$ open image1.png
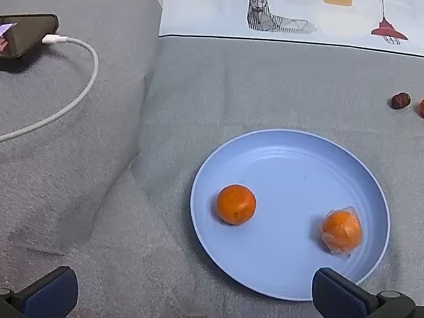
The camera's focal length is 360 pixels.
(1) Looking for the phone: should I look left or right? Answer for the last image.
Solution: left
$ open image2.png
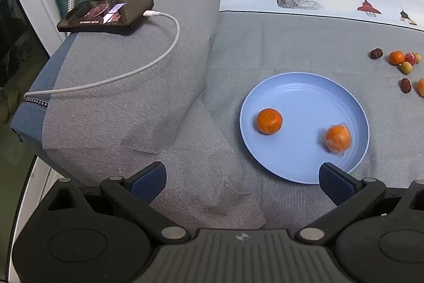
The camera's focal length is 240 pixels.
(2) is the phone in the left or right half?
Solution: left
